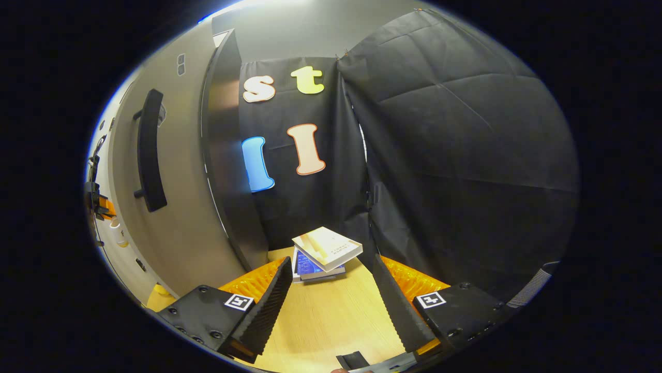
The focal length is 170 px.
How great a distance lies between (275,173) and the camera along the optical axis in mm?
762

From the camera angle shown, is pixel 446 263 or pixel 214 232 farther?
pixel 446 263

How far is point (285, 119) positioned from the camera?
0.763 m

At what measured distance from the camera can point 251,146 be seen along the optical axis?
67.0 centimetres

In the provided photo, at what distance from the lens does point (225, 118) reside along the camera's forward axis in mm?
343

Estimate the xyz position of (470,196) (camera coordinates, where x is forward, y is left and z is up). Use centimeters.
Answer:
(38.2, -43.3, -2.0)

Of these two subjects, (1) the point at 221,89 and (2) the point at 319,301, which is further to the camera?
(2) the point at 319,301

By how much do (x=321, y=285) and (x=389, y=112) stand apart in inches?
31.22

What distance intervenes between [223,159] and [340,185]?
67.2 cm

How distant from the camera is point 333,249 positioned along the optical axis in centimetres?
51.7

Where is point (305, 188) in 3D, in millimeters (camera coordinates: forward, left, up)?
(844, 138, 12)

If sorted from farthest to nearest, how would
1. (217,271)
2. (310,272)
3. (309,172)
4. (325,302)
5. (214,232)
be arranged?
1. (309,172)
2. (310,272)
3. (325,302)
4. (214,232)
5. (217,271)

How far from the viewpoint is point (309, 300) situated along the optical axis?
1.316 feet

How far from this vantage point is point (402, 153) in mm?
633

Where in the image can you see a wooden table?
(331, 321)

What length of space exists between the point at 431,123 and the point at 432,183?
245 mm

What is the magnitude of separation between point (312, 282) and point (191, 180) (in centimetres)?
50.8

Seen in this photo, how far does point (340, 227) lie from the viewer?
0.957 meters
